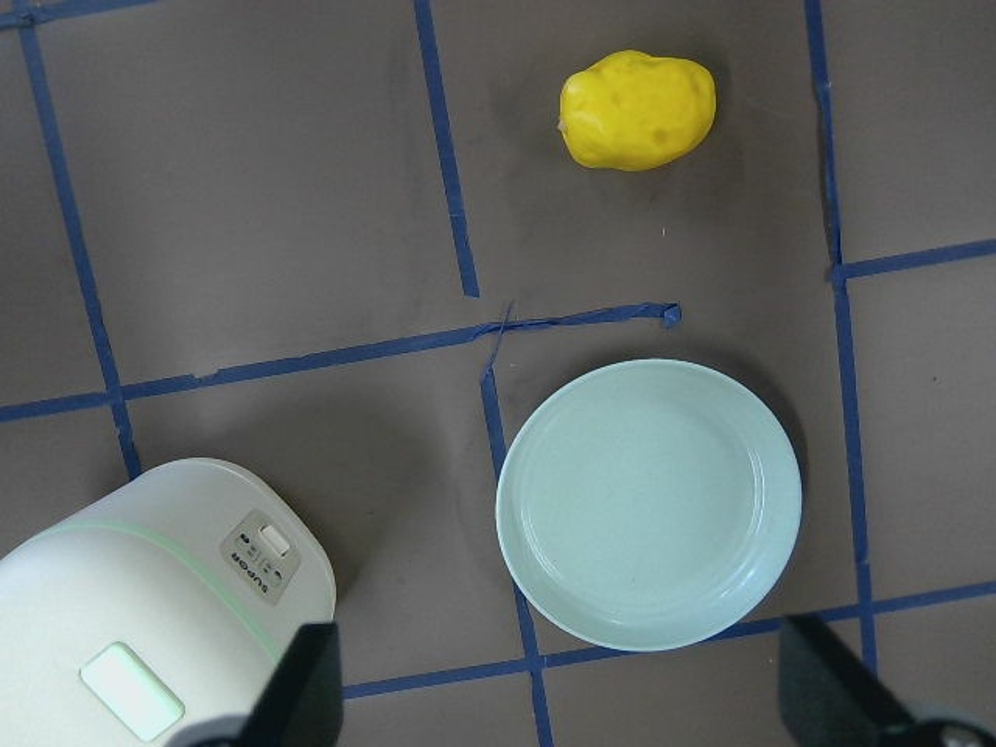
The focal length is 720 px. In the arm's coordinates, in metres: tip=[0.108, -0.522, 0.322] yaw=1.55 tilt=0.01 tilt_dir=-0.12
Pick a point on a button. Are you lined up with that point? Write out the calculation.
Button: at (271, 536)
Going straight down, the gripper lands at: (521, 409)
Gap right in the image ≈ -0.147 m
Gap up in the image ≈ -0.059 m
Image right, in the arm's axes = (cos(yaw), sin(yaw)) = (cos(1.55), sin(1.55)) = (0.021, 1.000)
Image up, in the arm's axes = (-sin(yaw), cos(yaw)) = (-1.000, 0.021)
Move = gap right × image right + gap up × image up = -0.147 × (0.021, 1.000) + (-0.059) × (-1.000, 0.021) = (0.056, -0.148) m
New position = tip + move = (0.108, -0.522) + (0.056, -0.148) = (0.164, -0.670) m
Distance to move = √(0.056² + (-0.148)²) = 0.158 m
Lined up (within 0.02 m)? 0.158 ≥ 0.02, so no
